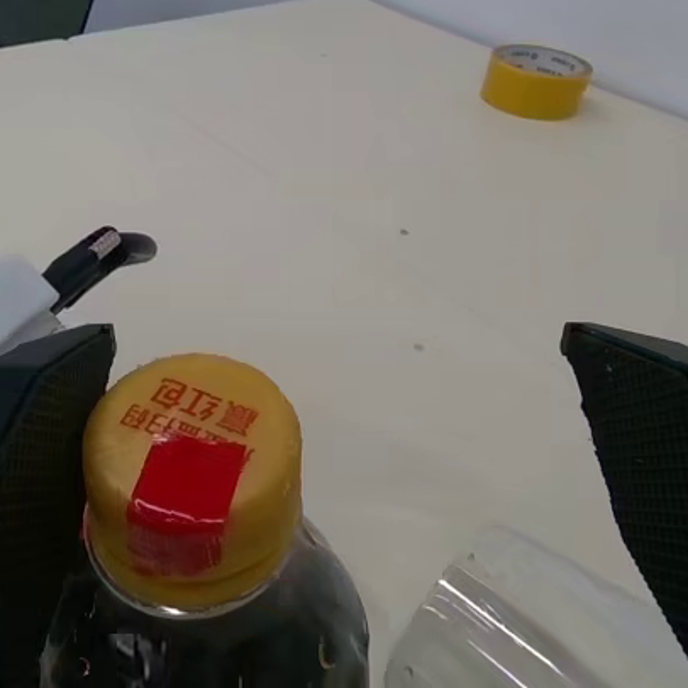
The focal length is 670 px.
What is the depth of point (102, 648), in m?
0.09
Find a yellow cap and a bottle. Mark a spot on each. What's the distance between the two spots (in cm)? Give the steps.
Yellow cap: pixel (192, 461), depth ~ 8.2 cm
Bottle: pixel (195, 568), depth ~ 8.0 cm
Gap in the image plane ~ 1.2 cm
Depth gap = 8.2 - 8.0 = 0.2 cm
Total distance = sqrt(gap in the image plane**2 + depth gap**2) = sqrt(1.2**2 + 0.2**2) = 1.2 cm
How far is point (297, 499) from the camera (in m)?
0.09
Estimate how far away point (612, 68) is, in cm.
62.3
